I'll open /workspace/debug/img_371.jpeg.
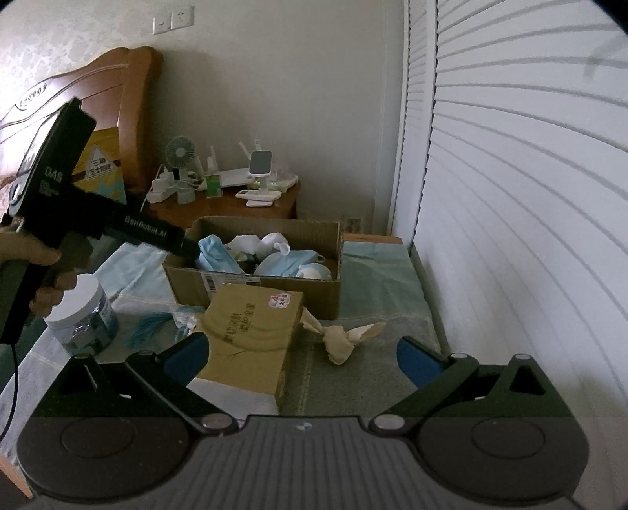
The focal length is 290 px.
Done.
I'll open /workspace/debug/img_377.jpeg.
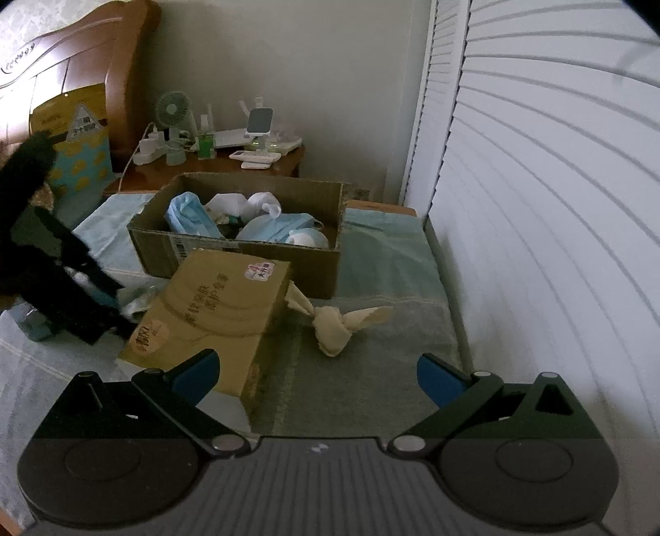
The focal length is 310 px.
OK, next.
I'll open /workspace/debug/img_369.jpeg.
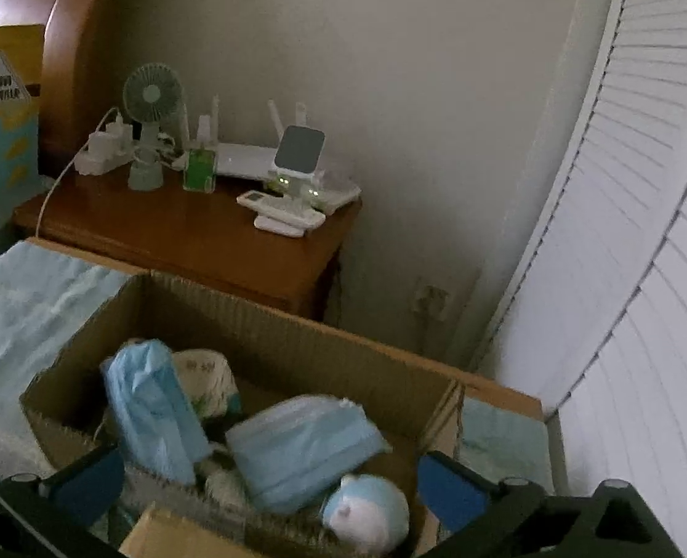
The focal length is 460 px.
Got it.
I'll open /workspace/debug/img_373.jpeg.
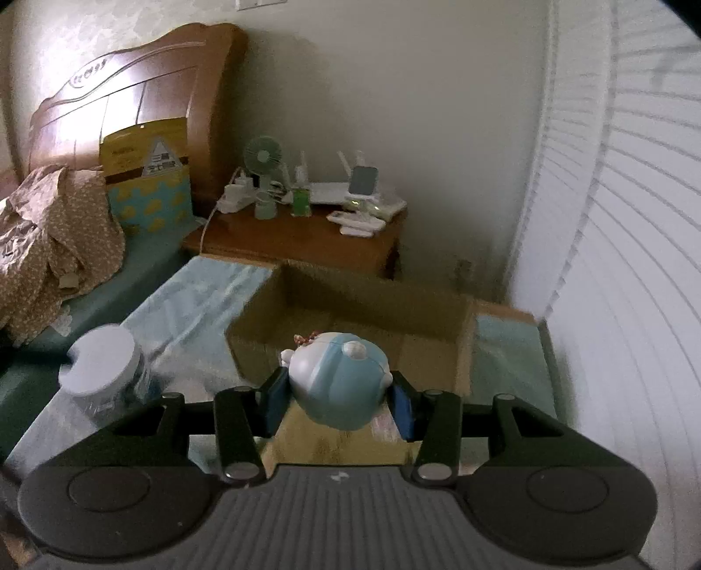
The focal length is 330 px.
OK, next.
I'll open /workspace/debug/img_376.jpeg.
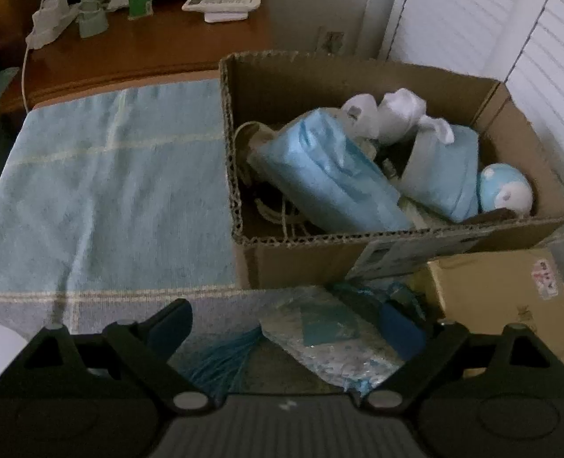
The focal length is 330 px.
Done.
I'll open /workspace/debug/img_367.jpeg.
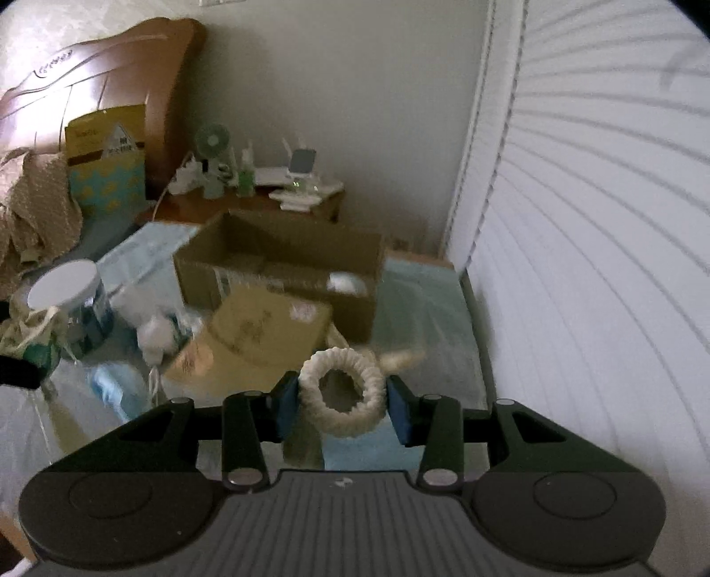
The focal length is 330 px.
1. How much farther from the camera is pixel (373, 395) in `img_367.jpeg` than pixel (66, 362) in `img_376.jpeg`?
72 millimeters
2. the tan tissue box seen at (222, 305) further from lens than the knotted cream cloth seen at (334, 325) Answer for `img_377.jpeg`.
no
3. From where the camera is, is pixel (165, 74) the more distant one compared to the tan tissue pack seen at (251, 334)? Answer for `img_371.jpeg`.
yes
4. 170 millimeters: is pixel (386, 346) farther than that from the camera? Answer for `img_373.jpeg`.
yes
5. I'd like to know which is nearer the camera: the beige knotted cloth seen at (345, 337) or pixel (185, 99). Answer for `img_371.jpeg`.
the beige knotted cloth seen at (345, 337)
